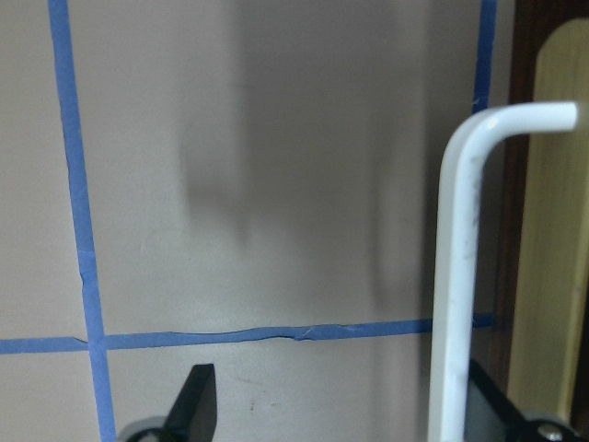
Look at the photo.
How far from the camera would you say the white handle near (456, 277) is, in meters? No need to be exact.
I'd estimate 0.17 meters.
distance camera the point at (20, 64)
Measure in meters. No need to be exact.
About 0.23 meters from the camera.
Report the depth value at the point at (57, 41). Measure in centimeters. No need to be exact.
Looks like 23 centimeters.
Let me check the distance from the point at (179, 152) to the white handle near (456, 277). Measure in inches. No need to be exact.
About 7 inches apart.
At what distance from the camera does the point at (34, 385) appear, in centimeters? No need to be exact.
Approximately 27 centimeters.
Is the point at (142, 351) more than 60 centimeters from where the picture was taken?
no
